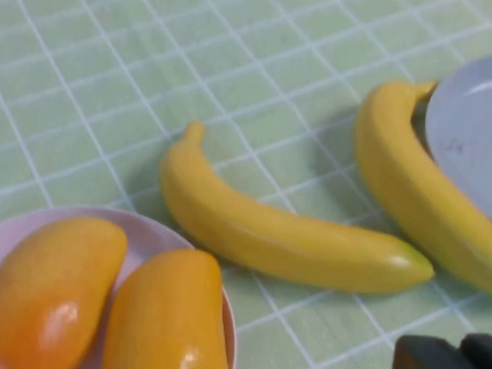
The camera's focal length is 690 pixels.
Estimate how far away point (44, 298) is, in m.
0.347
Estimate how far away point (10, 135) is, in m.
0.494
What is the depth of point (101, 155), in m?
0.483
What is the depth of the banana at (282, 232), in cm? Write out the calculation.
Real span ≈ 15.7 cm
Edges: (161, 161), (385, 292)
Apparent span = √((385 - 161)² + (292 - 161)²) = 259 px
Distance from the camera = focal length · real span / apparent span = 690 · 15.7 / 259 = 41.8 cm
